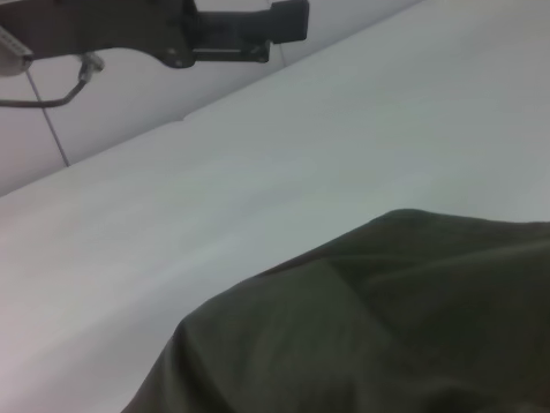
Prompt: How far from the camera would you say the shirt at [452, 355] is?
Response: 13.5 in

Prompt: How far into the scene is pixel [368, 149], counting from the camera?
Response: 25.9 in

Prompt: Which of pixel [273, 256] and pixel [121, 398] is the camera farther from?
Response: pixel [273, 256]

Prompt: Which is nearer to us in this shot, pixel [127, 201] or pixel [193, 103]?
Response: pixel [127, 201]

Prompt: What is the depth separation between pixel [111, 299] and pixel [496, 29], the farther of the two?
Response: 17.2 in

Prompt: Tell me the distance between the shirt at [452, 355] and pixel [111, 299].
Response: 10.8 in

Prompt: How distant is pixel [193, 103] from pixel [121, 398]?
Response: 26.8 in

